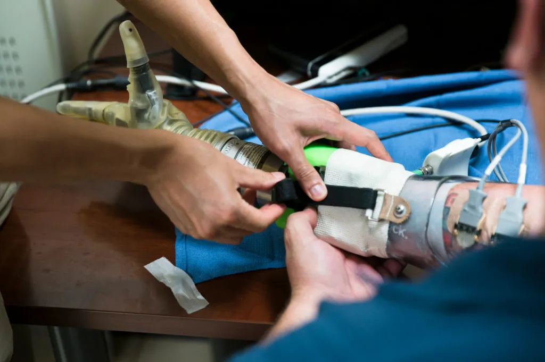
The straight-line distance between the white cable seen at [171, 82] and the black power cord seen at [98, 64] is 0.157 m.
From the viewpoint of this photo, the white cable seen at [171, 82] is 1.022 m away.
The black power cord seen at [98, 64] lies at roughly 1.118 m from the camera.
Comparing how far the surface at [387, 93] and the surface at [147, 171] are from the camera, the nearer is the surface at [147, 171].
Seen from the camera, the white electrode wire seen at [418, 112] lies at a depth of 0.928 m.
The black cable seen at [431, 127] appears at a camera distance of 0.909 m.
